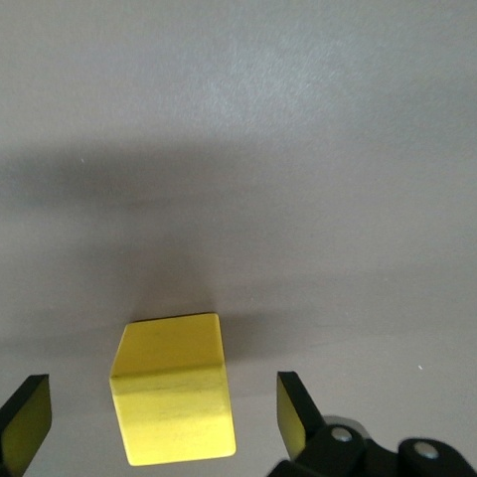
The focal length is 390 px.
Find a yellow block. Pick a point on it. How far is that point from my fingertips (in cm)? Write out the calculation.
Where the fingertips would meet: pixel (163, 380), depth ≈ 16.4 cm
Yellow block: pixel (168, 380), depth ≈ 16.3 cm
Forward = object depth - fingertip depth = 16.3 - 16.4 = -0.1 cm
Right of the fingertips ≈ 0.2 cm
Down from the fingertips ≈ 0.0 cm
Distance = √(forward² + right² + down²) = √((-0.1)² + 0.2² + 0.0²) = 0.2 cm
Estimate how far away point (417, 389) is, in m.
0.216
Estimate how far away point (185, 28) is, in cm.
16.7
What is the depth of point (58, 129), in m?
0.180
